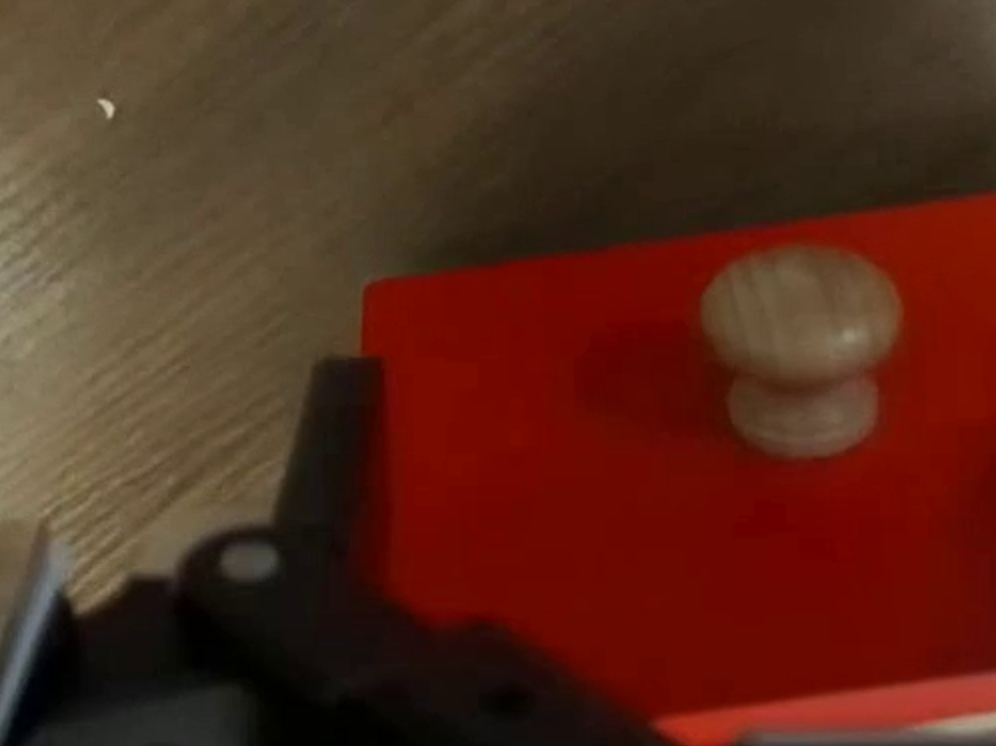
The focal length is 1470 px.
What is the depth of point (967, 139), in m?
0.239
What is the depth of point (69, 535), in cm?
27.5
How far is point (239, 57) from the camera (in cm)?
22.9
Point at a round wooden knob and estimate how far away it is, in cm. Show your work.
Pixel: (805, 299)
Edge pixels: (781, 249), (841, 448)
Apparent span = sqrt((841 - 781)^2 + (448 - 249)^2) = 208 px
Physical span ≈ 2.5 cm
Depth = focal length * physical span / apparent span = 1470 * 2.5 / 208 = 17.7 cm
